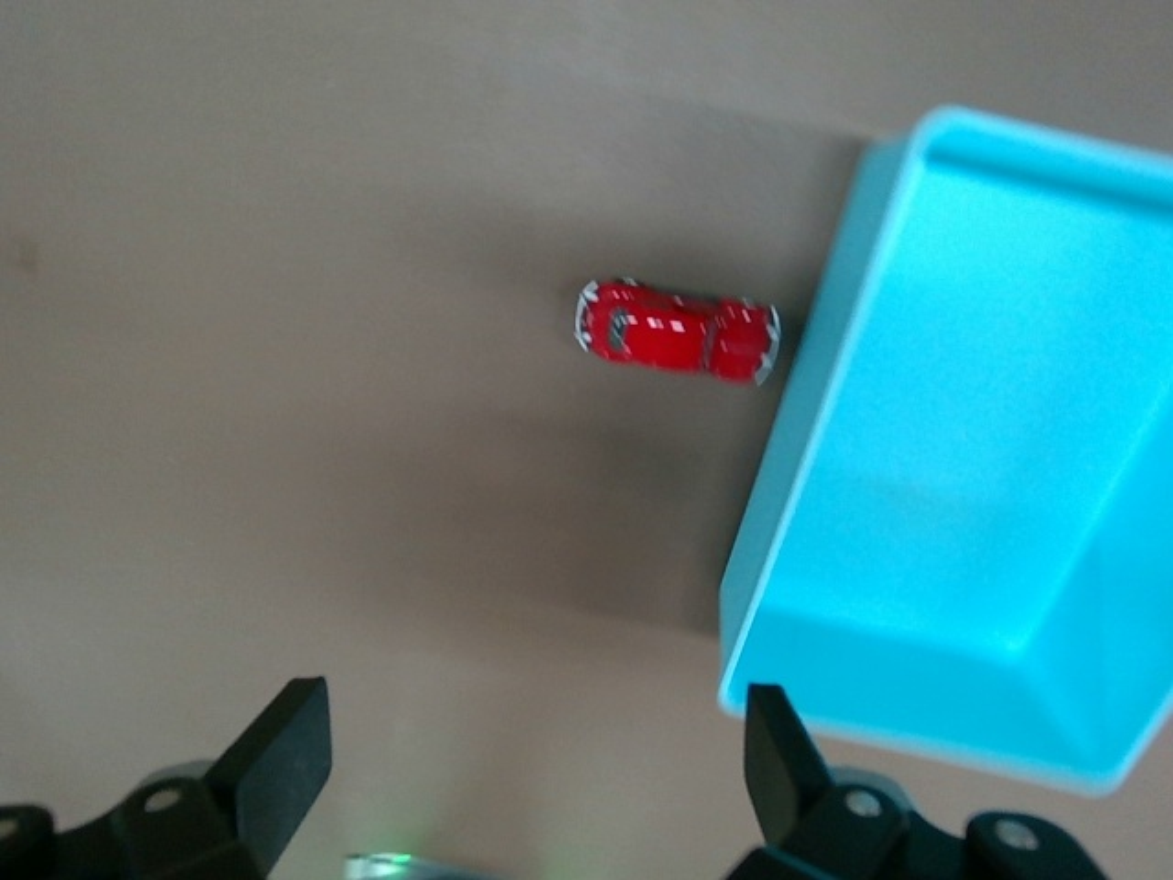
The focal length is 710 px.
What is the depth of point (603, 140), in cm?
39.0
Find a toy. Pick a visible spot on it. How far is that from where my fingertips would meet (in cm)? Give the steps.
Where the fingertips would meet: at (544, 701), depth ≈ 16.4 cm
Toy: at (679, 330), depth ≈ 39.3 cm
Forward = object depth − fingertip depth = 39.3 − 16.4 = 22.9 cm
Right of the fingertips ≈ 6.0 cm
Down from the fingertips ≈ -12.2 cm
Total distance = √(forward² + right² + down²) = √(22.9² + 6.0² + (-12.2)²) = 26.6 cm
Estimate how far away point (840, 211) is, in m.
0.397
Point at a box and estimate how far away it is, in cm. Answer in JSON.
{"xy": [972, 477], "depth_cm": 45.1}
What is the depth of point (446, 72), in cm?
38.1
